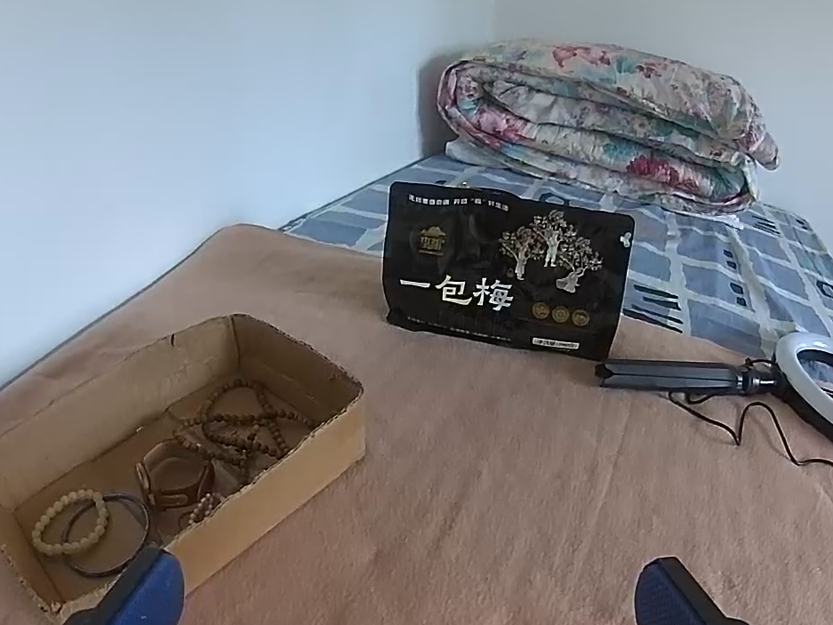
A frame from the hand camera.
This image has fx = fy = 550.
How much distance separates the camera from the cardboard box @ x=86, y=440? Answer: 38.1 centimetres
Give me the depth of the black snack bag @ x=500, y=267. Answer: 51.2 centimetres
